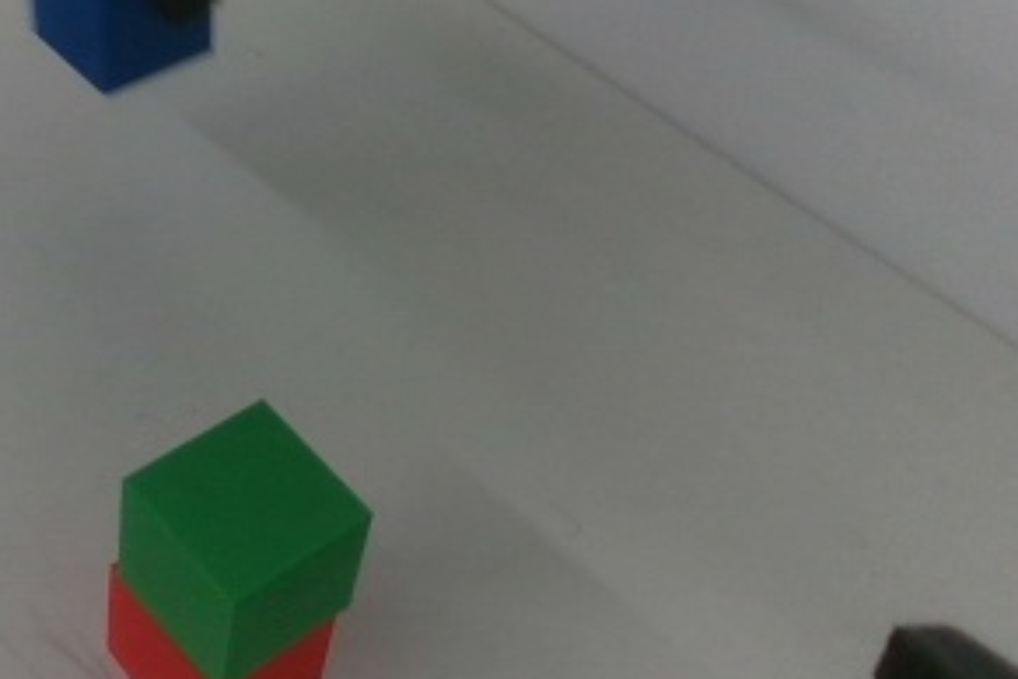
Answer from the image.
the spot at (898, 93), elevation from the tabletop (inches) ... 2.8
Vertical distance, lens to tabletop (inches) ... 17.8
